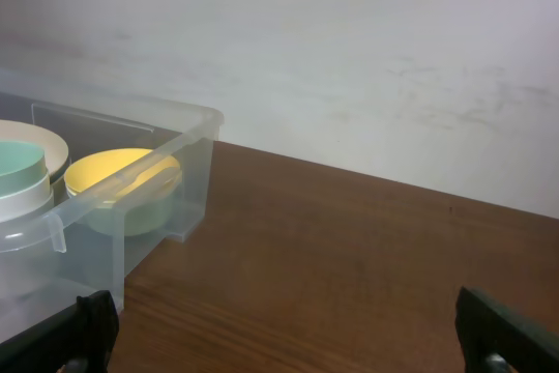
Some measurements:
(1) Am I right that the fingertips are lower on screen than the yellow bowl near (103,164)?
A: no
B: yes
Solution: B
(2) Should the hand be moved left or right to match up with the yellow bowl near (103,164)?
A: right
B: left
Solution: B
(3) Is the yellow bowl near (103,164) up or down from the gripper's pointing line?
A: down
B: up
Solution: A
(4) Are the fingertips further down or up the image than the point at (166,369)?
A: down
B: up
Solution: B
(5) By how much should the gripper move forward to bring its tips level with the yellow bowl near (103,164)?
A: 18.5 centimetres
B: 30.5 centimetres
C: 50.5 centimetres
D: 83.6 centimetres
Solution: B
